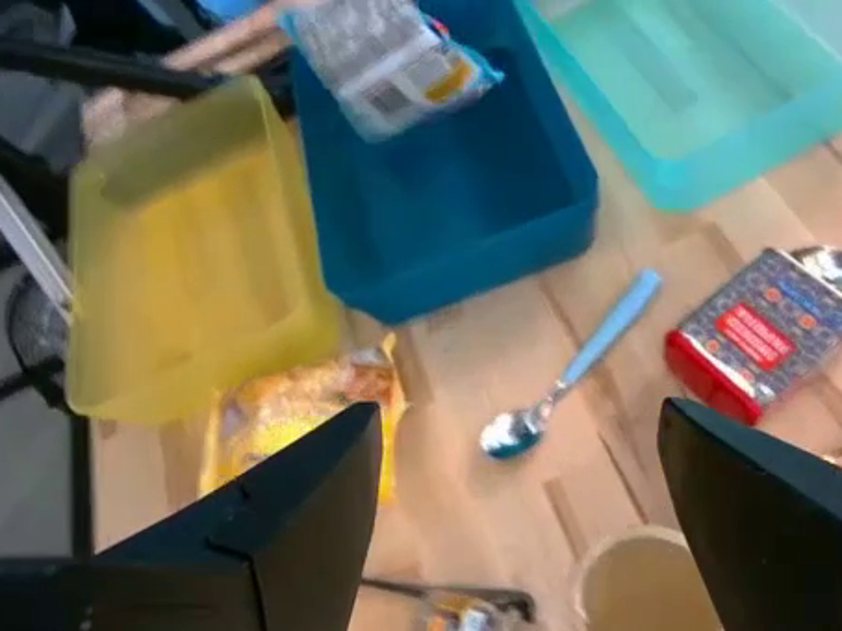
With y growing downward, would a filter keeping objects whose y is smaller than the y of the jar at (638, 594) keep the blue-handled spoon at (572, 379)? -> yes
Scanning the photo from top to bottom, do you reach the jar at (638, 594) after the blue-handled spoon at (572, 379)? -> yes
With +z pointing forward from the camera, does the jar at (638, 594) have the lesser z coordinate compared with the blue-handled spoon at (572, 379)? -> yes
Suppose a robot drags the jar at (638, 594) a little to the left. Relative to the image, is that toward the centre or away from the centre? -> toward the centre
